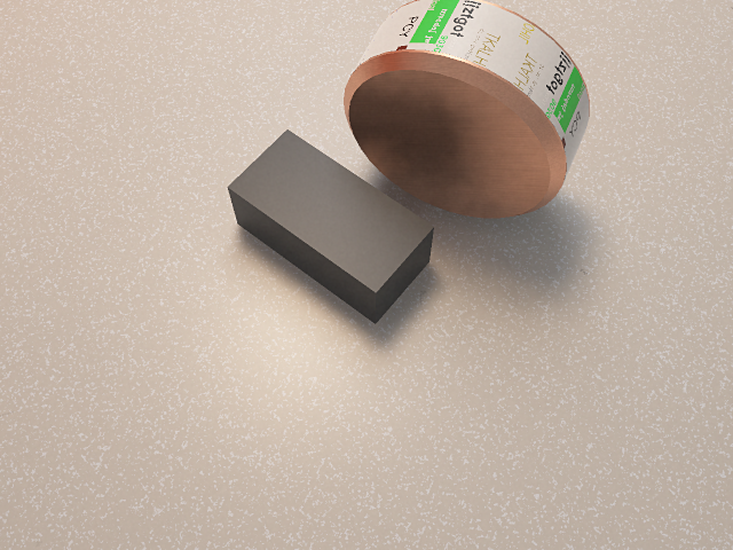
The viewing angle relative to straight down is 27 degrees.
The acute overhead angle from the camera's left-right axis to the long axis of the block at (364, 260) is 39 degrees.
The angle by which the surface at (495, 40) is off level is 7 degrees.
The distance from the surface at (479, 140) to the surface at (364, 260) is 5.8 centimeters.
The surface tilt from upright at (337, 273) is 1 degree.
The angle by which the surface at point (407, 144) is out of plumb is 0 degrees.
